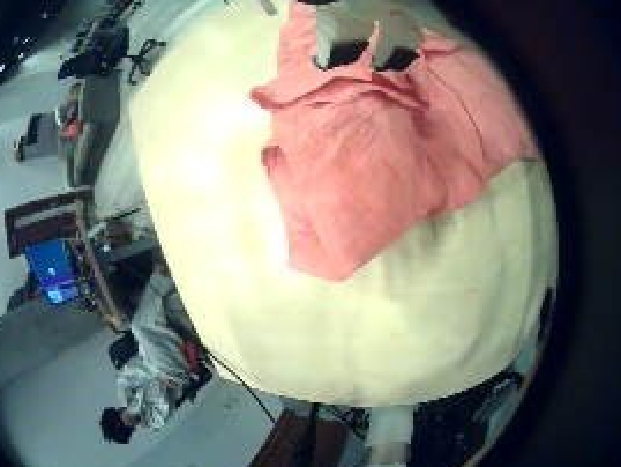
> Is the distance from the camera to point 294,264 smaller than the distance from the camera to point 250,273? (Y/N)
Y.
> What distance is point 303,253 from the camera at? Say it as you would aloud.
Thirteen centimetres.
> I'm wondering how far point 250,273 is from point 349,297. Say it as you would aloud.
Thirteen centimetres.
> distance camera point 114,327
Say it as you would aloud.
Eighty-six centimetres.
